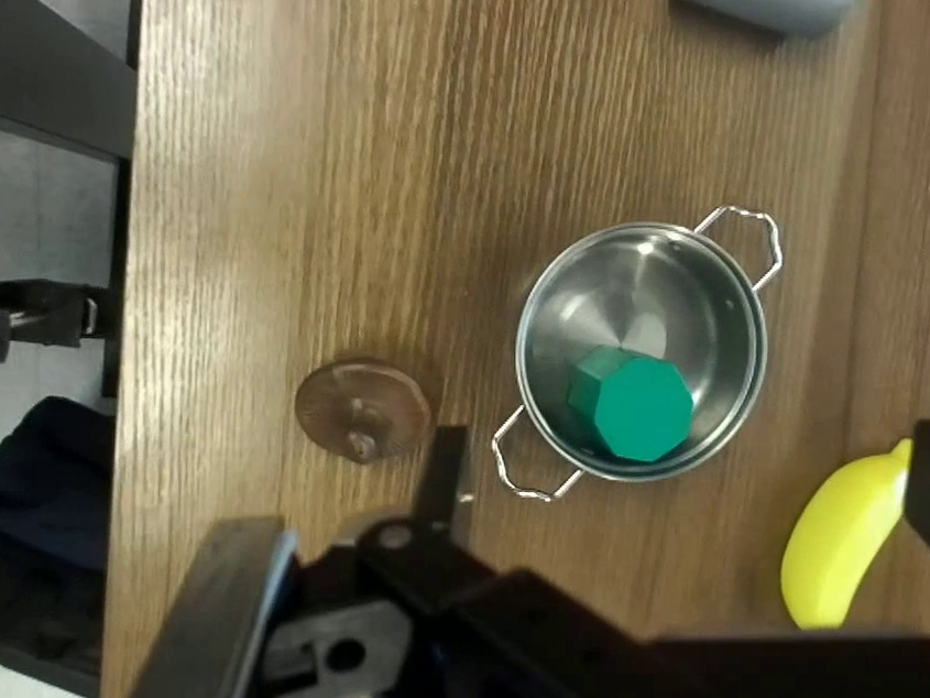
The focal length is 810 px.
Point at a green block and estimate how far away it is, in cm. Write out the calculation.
Position in the image: (628, 394)
Edge pixels: (569, 393), (691, 417)
Apparent size = √((691 - 569)² + (417 - 393)²) = 124 px
Actual size ≈ 4.8 cm
Depth = focal length × actual size / apparent size = 810 × 4.8 / 124 = 31.4 cm
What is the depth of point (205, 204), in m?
0.295
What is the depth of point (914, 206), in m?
0.354
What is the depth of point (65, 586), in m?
0.668
